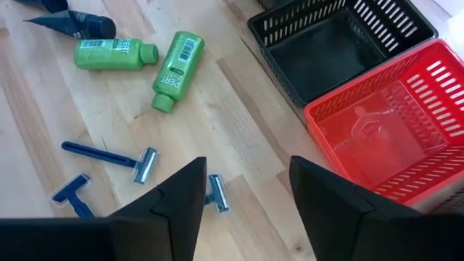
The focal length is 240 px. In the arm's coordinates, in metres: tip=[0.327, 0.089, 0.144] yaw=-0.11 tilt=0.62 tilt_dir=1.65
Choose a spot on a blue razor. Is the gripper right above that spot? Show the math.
Blue razor: at (216, 198)
Where the gripper would land: (259, 181)
Error right in the image: about -0.044 m
Error up in the image: about -0.018 m
Image right, in the arm's axes = (cos(yaw), sin(yaw)) = (cos(-0.11), sin(-0.11)) = (0.994, -0.110)
Image up, in the arm's axes = (-sin(yaw), cos(yaw)) = (0.110, 0.994)
Move = error right * image right + error up * image up = -0.044 * (0.994, -0.110) + (-0.018) * (0.110, 0.994) = (-0.046, -0.013) m
New position = tip + move = (0.327, 0.089) + (-0.046, -0.013) = (0.281, 0.076) m
Distance to move = sqrt((-0.046)^2 + (-0.013)^2) = 0.048 m
Lined up (within 0.02 m)? 0.048 >= 0.02, so no
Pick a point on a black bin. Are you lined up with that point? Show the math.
Black bin: at (326, 39)
Where the gripper would land: (259, 181)
Error right in the image: about 0.088 m
Error up in the image: about 0.170 m
Image right, in the arm's axes = (cos(yaw), sin(yaw)) = (cos(-0.11), sin(-0.11)) = (0.994, -0.110)
Image up, in the arm's axes = (-sin(yaw), cos(yaw)) = (0.110, 0.994)
Move = error right * image right + error up * image up = 0.088 * (0.994, -0.110) + 0.170 * (0.110, 0.994) = (0.106, 0.159) m
New position = tip + move = (0.327, 0.089) + (0.106, 0.159) = (0.433, 0.248) m
Distance to move = sqrt(0.106^2 + 0.159^2) = 0.191 m
Lined up (within 0.02 m)? 0.191 >= 0.02, so no
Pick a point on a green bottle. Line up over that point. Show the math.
Green bottle: at (175, 76)
Where the gripper would land: (259, 181)
Error right in the image: about -0.090 m
Error up in the image: about 0.115 m
Image right, in the arm's axes = (cos(yaw), sin(yaw)) = (cos(-0.11), sin(-0.11)) = (0.994, -0.110)
Image up, in the arm's axes = (-sin(yaw), cos(yaw)) = (0.110, 0.994)
Move = error right * image right + error up * image up = -0.090 * (0.994, -0.110) + 0.115 * (0.110, 0.994) = (-0.077, 0.124) m
New position = tip + move = (0.327, 0.089) + (-0.077, 0.124) = (0.250, 0.213) m
Distance to move = sqrt((-0.077)^2 + 0.124^2) = 0.146 m
Lined up to begin with (within 0.02 m)? 0.146 >= 0.02, so no
